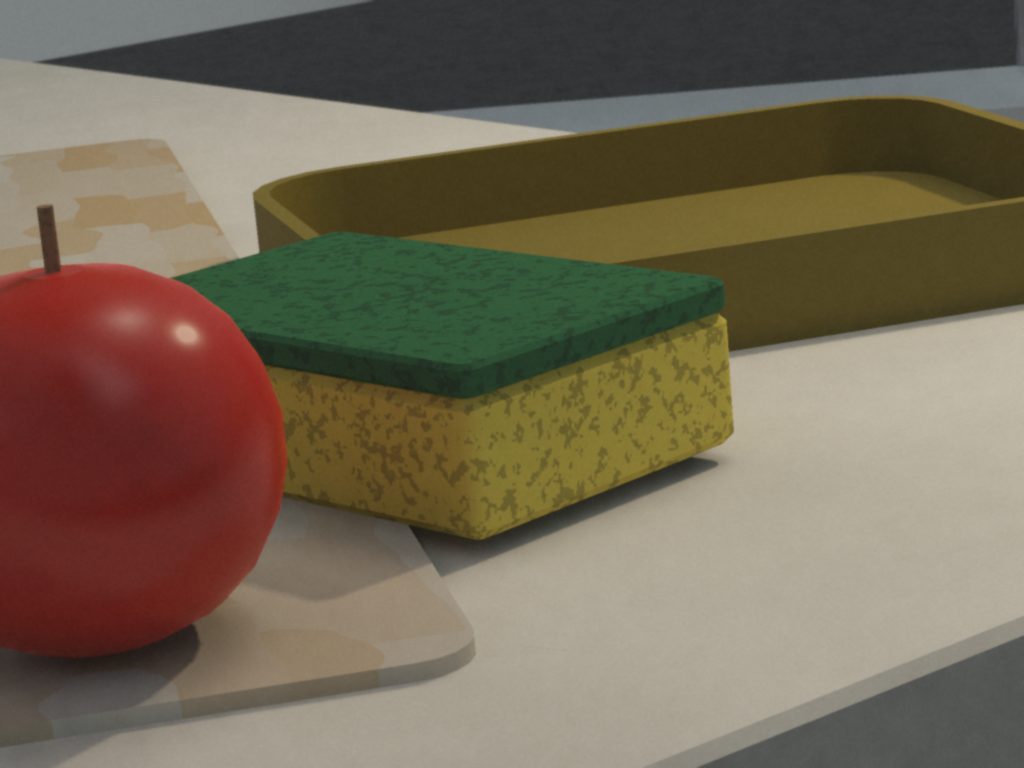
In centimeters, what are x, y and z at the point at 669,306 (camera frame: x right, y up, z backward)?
(2.8, 1.4, -50.8)

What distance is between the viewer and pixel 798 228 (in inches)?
27.52

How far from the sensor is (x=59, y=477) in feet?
1.35

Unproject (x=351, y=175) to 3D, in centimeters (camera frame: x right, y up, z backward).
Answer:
(-4.0, 5.2, -72.3)

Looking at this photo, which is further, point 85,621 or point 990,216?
point 990,216

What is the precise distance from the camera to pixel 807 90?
2187 millimetres

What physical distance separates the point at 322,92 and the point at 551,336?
14.851 ft

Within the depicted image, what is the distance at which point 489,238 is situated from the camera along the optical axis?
719 millimetres

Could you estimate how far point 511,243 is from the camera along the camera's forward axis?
2.333 feet

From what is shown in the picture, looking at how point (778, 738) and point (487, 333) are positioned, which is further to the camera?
point (487, 333)

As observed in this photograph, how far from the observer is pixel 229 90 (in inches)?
40.02

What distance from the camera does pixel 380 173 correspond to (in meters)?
0.72

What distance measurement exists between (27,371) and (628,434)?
4.98 inches

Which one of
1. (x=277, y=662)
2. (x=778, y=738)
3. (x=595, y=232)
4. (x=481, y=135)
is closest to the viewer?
(x=778, y=738)

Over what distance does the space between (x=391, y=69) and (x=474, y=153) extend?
446.8cm

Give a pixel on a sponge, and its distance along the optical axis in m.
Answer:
(475, 374), 0.475 m

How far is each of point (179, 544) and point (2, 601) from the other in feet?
0.09

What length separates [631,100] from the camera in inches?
87.14
